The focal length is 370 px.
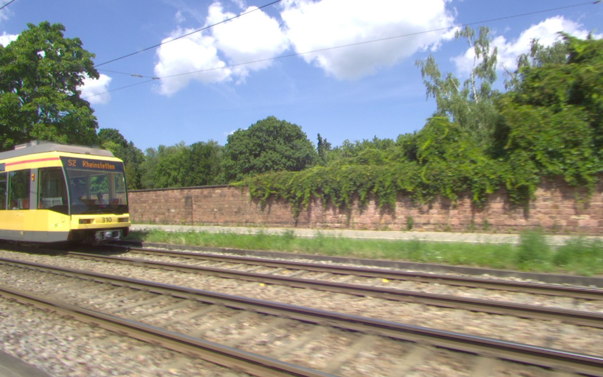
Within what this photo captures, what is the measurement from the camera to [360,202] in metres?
15.4

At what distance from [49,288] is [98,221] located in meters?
4.81

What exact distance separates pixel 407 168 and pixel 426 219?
6.65 ft

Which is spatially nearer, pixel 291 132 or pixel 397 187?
pixel 397 187

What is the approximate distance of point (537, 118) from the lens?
39.1 ft

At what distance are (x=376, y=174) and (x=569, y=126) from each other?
661 cm

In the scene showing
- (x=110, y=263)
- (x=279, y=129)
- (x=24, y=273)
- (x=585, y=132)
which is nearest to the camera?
(x=24, y=273)

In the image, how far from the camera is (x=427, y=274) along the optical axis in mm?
7588

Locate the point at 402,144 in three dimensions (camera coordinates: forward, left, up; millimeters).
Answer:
(15957, -4363, 1844)

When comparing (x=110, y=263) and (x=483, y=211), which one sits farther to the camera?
(x=483, y=211)

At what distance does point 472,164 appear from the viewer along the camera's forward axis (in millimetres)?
13185

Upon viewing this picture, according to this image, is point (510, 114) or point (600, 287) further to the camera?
point (510, 114)

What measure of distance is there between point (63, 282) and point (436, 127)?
1271 centimetres

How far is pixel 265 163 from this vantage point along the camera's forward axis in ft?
236

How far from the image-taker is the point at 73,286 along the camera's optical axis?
301 inches

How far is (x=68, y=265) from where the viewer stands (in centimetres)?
1016

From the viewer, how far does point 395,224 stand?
14585 millimetres

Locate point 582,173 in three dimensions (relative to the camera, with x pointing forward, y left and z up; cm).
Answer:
(1105, -869, 46)

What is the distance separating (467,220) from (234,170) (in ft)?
196

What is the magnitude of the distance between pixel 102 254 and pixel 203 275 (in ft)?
19.6

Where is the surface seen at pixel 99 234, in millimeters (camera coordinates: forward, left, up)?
(12469, 6477, -1442)

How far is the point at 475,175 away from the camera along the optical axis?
12.8 metres

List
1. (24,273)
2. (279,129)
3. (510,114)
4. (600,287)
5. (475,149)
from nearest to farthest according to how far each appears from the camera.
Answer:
(600,287)
(24,273)
(510,114)
(475,149)
(279,129)
